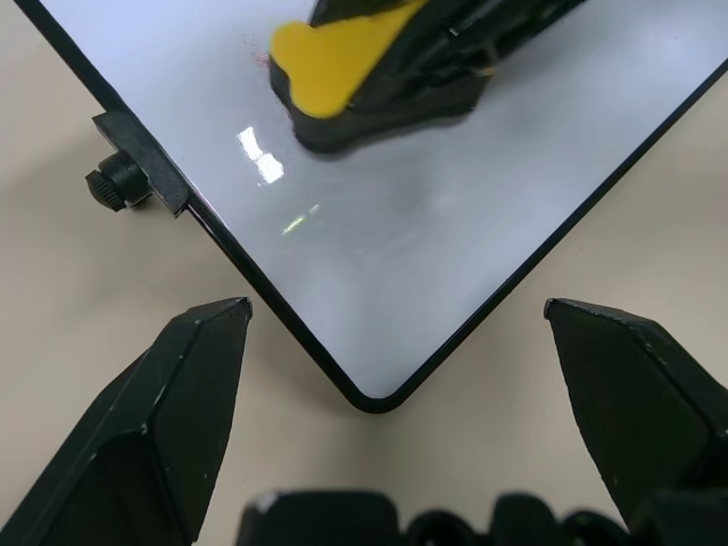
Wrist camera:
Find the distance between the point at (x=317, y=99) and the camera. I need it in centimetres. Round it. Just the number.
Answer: 12
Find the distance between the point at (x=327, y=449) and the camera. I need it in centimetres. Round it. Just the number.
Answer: 14
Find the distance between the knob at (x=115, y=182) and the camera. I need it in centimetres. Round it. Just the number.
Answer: 12
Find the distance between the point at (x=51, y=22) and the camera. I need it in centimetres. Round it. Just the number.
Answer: 12
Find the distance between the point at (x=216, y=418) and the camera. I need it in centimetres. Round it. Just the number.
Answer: 8
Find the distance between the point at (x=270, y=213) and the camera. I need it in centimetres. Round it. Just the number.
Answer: 14
